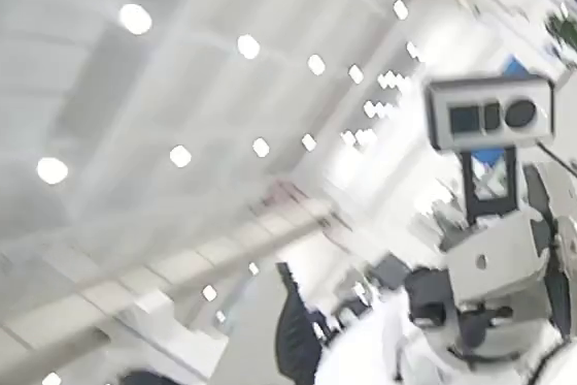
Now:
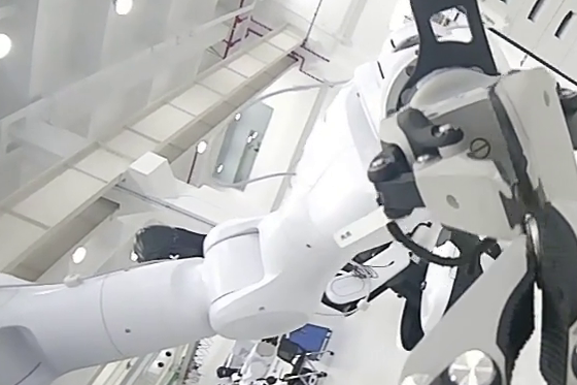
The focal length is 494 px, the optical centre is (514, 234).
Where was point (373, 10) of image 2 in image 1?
[403, 193]
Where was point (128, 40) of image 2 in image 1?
[173, 187]
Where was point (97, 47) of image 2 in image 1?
[144, 187]
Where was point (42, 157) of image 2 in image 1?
[53, 278]
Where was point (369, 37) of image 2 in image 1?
[395, 215]
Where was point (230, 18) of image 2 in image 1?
[273, 181]
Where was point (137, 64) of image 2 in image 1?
[176, 207]
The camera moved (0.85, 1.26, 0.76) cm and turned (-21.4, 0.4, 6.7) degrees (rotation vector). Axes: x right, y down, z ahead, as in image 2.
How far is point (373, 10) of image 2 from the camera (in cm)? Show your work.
Match in image 1: (403, 193)
Lens distortion: small
With the camera's turn undone = (403, 193) rotated by (21.4, -0.4, -6.7) degrees = (371, 8)
Parallax in x = 371 - 373 = -2 px, too small to triangulate
Depth by eye: about 580.4 cm
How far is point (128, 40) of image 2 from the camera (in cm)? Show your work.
Match in image 1: (173, 187)
Lens distortion: too large to triangulate
Depth by eye: about 444.8 cm
